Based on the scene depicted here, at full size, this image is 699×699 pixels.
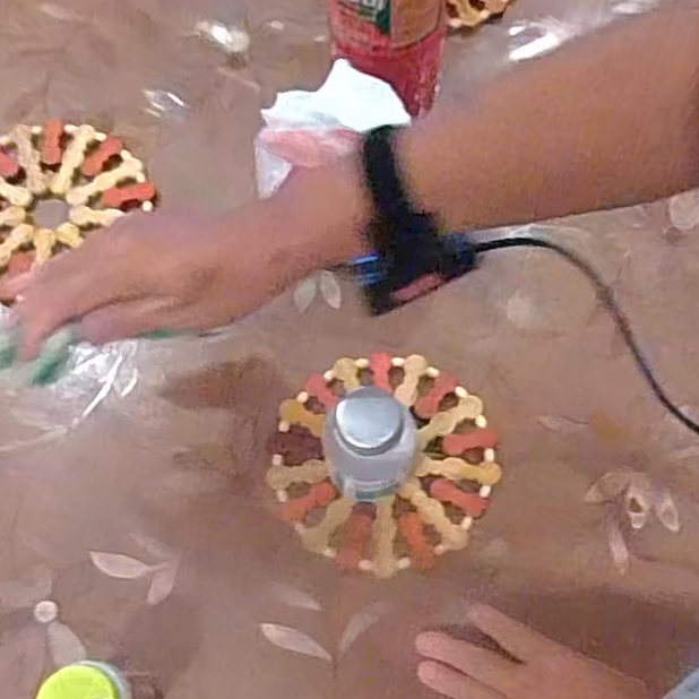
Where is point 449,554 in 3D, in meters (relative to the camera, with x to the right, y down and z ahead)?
(0.070, 0.143, 0.494)

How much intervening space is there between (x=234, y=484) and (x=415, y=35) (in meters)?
0.342

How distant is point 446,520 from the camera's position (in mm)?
504

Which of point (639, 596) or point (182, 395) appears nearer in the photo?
point (639, 596)

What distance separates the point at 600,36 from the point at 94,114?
464mm

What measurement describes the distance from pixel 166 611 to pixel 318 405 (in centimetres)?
18.0

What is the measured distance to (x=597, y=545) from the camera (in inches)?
19.69

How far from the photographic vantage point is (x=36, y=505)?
1.730ft

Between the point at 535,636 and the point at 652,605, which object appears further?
the point at 652,605

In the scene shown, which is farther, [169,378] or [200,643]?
[169,378]

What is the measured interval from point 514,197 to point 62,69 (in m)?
0.488

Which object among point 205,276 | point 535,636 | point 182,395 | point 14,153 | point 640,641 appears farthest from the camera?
point 14,153

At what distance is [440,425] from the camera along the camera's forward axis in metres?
0.536

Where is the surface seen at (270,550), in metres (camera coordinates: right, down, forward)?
(-0.055, 0.141, 0.503)

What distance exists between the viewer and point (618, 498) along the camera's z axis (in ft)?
1.682

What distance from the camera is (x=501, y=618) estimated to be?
0.457 metres

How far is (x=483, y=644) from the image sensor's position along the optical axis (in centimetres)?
45.2

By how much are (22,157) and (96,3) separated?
18.1 centimetres

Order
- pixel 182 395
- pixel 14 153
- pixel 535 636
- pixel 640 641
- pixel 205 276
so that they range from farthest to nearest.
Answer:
pixel 14 153 > pixel 182 395 > pixel 640 641 > pixel 535 636 > pixel 205 276

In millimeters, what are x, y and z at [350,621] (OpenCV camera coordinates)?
(0, 187, 484)

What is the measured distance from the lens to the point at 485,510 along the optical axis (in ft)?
1.665

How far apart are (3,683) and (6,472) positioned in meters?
0.148

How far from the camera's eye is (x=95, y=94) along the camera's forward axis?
0.672 metres
